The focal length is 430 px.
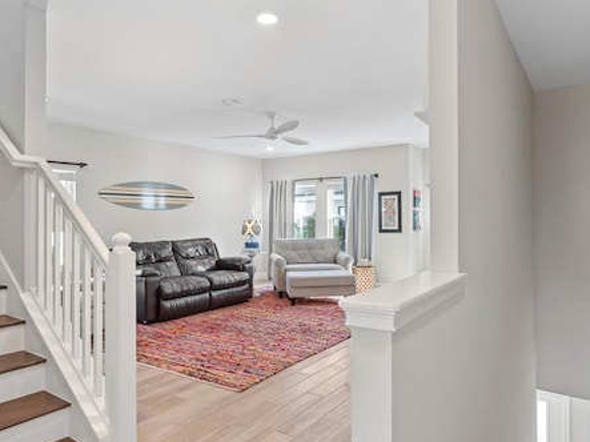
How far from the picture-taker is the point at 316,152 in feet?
26.4

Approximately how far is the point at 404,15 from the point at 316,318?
355 cm

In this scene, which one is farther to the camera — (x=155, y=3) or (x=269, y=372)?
(x=269, y=372)

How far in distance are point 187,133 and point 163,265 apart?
197cm

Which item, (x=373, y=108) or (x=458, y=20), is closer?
(x=458, y=20)

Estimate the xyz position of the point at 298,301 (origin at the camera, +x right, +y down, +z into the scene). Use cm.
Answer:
(6, 118, 637)

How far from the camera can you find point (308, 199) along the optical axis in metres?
8.46

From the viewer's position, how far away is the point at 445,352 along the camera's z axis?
1555 millimetres

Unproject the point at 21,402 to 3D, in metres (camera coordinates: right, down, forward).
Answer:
(-1.28, 0.85, 2.00)

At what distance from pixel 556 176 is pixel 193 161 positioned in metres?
5.45

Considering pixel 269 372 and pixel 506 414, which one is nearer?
pixel 506 414

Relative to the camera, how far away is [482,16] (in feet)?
7.19

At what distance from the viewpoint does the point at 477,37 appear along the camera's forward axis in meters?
2.07

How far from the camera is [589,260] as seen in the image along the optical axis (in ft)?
12.5

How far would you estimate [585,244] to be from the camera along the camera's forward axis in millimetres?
3821

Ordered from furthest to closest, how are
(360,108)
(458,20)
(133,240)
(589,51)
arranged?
(133,240) → (360,108) → (589,51) → (458,20)

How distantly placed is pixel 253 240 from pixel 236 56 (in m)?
5.49

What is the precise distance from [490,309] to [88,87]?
4018 mm

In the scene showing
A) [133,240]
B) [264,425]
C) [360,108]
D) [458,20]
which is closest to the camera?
[458,20]

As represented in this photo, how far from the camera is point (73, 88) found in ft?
13.9

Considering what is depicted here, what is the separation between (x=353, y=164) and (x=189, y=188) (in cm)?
293

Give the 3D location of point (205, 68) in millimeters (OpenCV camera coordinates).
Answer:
(-770, -1314, 3707)

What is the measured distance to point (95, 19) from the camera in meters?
2.82
